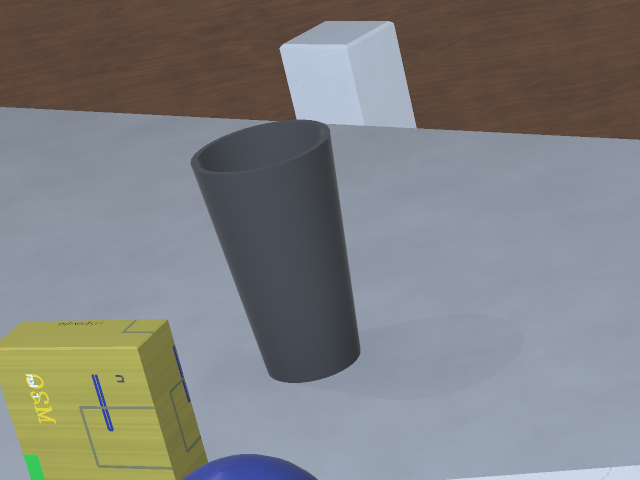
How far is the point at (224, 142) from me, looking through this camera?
86.9 centimetres from the camera.
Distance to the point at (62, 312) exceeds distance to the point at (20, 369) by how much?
Just about 24.1 centimetres.
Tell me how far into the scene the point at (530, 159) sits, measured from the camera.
107.1 centimetres, roughly.
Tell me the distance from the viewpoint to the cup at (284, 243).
I'd say 83.1 centimetres.
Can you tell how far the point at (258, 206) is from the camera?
82.2 centimetres, roughly.
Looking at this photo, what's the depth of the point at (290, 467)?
It's about 64.6 centimetres away.
